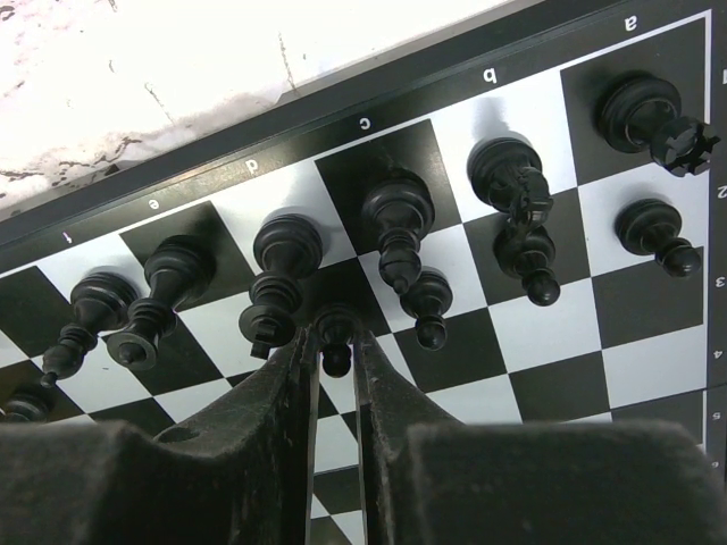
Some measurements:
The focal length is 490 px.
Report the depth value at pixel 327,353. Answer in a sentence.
The z-distance from the camera to pixel 327,353 is 14.2 cm.

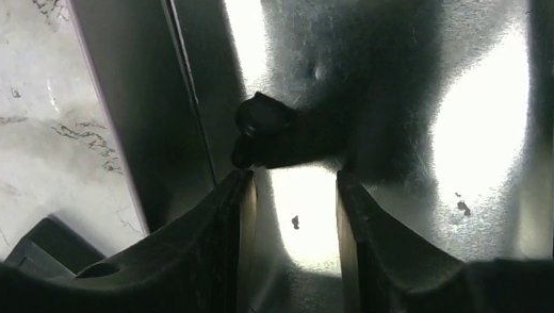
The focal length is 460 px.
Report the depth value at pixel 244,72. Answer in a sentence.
The z-distance from the camera to pixel 244,72 is 15.0 cm.

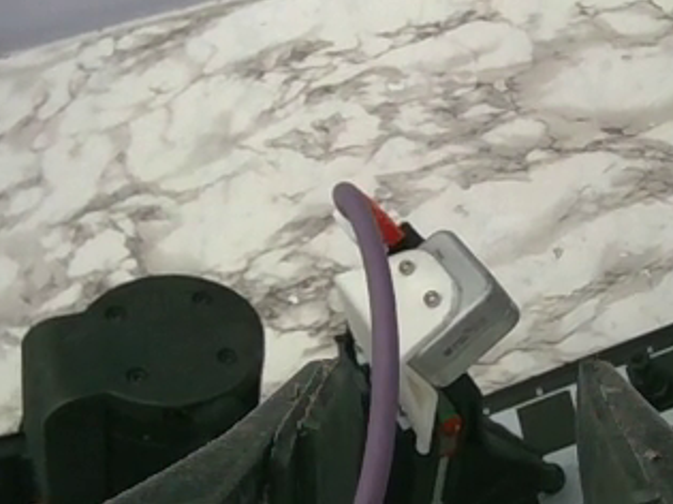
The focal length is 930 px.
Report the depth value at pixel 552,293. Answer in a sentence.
The z-distance from the camera to pixel 552,293 is 53.8 cm.

